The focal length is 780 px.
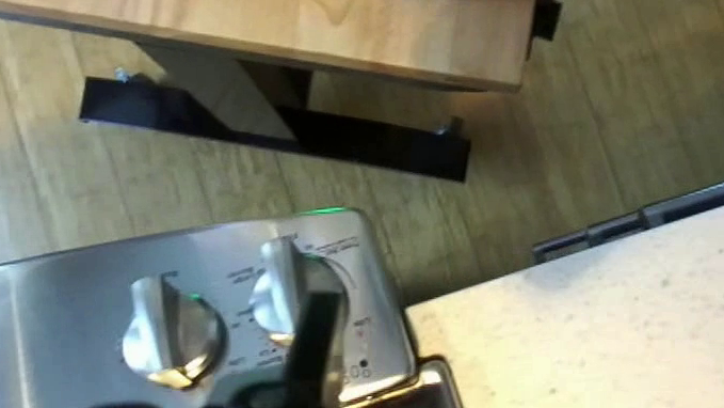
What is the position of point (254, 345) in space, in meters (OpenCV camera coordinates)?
(-0.056, 0.074, 0.407)

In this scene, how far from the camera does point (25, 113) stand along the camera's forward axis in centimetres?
146.1

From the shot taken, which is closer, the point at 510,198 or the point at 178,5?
the point at 178,5

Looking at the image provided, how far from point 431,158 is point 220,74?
51.3 cm

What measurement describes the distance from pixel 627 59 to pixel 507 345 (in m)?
1.053

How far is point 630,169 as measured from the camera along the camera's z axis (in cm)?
133.0

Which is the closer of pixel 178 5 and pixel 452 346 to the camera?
pixel 452 346

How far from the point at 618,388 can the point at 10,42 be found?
1373 mm

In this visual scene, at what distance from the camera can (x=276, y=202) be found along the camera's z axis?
1385 millimetres

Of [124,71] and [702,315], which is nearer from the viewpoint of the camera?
[702,315]

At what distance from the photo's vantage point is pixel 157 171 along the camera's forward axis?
1.421 metres

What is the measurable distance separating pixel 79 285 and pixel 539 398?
259mm

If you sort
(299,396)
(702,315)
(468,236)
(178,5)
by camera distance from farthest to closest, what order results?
(468,236) > (178,5) > (702,315) > (299,396)

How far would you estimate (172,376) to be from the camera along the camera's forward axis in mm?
388

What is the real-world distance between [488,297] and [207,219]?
1.025m

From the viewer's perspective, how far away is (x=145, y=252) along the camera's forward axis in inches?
16.81

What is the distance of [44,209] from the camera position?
56.42 inches

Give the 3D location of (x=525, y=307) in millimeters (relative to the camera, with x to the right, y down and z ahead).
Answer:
(91, 58, 430)

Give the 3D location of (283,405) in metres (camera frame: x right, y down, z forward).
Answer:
(-0.012, 0.030, 0.115)

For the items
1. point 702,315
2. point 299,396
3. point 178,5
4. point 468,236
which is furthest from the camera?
point 468,236

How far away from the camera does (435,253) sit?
133.8 centimetres

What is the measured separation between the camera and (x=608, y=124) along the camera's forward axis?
1342 mm

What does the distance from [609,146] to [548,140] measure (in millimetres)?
105
